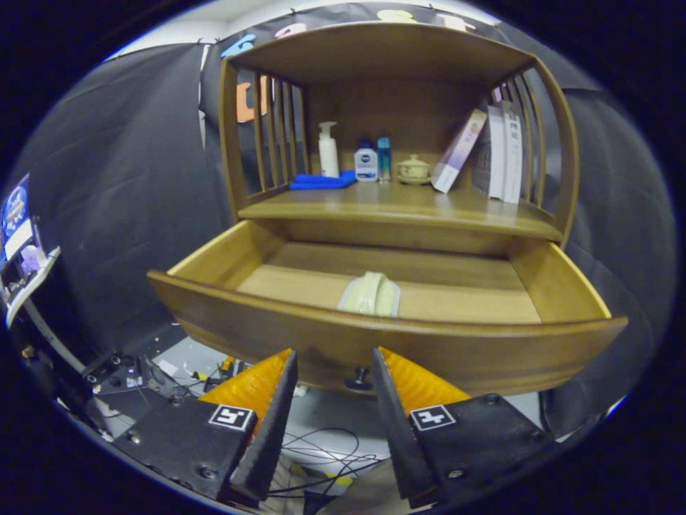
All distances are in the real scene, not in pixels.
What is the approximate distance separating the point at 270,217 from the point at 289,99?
1.294 ft

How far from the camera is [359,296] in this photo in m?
0.290

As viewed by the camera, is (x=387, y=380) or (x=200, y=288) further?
(x=200, y=288)

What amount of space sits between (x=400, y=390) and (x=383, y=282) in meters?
0.227

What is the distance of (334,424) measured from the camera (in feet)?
1.390

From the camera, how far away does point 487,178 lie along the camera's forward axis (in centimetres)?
39.8

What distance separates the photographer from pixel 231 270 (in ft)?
1.141

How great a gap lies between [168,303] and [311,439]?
47.2cm

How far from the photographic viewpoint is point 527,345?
0.115 m

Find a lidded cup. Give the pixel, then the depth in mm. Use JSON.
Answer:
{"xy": [413, 169], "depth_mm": 497}

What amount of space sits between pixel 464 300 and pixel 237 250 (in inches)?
14.48

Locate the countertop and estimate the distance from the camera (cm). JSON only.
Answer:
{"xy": [401, 204], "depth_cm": 35.4}

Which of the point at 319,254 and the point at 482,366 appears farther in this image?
the point at 319,254

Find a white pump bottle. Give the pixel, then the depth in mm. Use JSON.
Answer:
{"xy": [327, 149], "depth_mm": 523}

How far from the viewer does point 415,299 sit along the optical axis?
0.319 meters

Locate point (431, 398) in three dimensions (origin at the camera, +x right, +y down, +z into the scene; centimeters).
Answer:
(4.0, 7.0, 8.0)

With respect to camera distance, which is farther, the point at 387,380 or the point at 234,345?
the point at 234,345

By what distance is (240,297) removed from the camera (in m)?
0.169

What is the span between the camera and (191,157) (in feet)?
2.853

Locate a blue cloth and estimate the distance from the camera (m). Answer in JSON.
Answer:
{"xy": [322, 181], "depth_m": 0.510}

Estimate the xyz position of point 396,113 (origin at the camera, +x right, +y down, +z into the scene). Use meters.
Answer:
(0.141, -0.432, 0.490)

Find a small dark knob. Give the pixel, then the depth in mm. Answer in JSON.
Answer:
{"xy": [360, 377], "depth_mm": 167}
